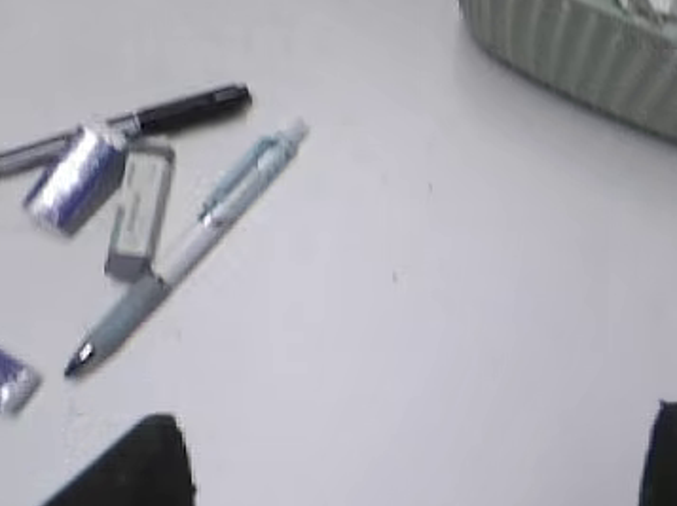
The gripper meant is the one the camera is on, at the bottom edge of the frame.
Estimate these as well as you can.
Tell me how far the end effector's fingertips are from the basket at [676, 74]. My estimate: 25.9 centimetres.
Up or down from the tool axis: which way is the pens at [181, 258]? It's down in the gripper's frame.
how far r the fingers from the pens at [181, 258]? 28.5 centimetres from the fingertips.
